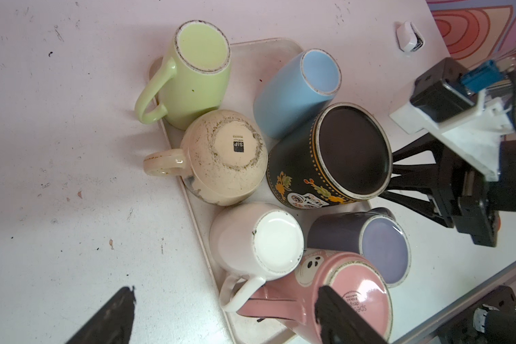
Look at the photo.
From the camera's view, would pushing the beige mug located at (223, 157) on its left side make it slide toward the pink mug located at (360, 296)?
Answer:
Yes.
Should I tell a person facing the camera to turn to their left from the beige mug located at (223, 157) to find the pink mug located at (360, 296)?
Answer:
Yes.
